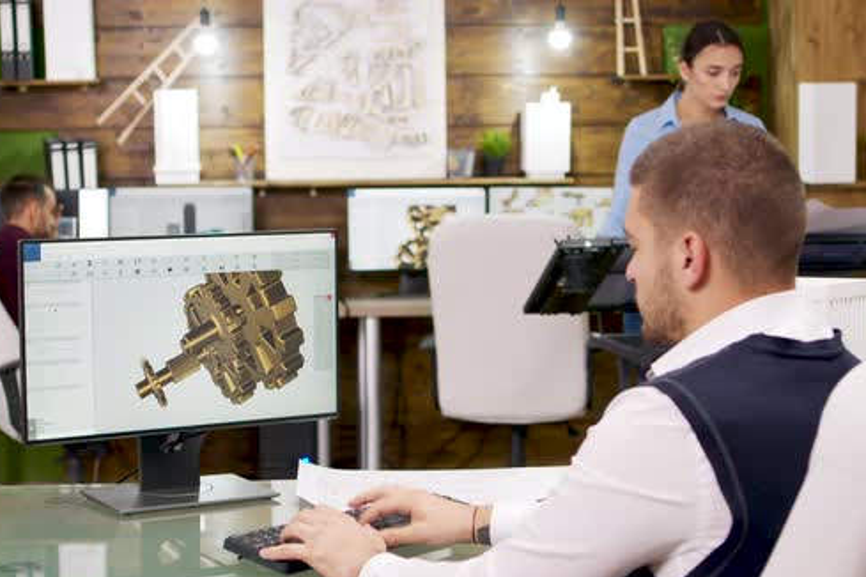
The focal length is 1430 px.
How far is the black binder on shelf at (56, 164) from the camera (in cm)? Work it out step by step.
Endpoints: (54, 138), (58, 190)
Actual size ≈ 19.2 cm
Size in pixels = sqrt((58 - 54)^2 + (190 - 138)^2) = 52 px
Distance = focal length * actual size / size in pixels = 1430 * 19.2 / 52 = 528.0 cm
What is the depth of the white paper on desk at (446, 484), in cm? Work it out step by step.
Endpoints: (295, 484), (549, 491)
Actual size ≈ 34.9 cm
Size in pixels = sqrt((549 - 295)^2 + (491 - 484)^2) = 254 px
Distance = focal length * actual size / size in pixels = 1430 * 34.9 / 254 = 196.5 cm
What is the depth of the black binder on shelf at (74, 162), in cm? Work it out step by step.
Endpoints: (71, 141), (75, 189)
Actual size ≈ 17.6 cm
Size in pixels = sqrt((75 - 71)^2 + (189 - 141)^2) = 48 px
Distance = focal length * actual size / size in pixels = 1430 * 17.6 / 48 = 524.3 cm
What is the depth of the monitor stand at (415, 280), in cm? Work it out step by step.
Endpoints: (398, 283), (428, 283)
Actual size ≈ 11.3 cm
Size in pixels = 428 - 398 = 30 px
Distance = focal length * actual size / size in pixels = 1430 * 11.3 / 30 = 538.6 cm
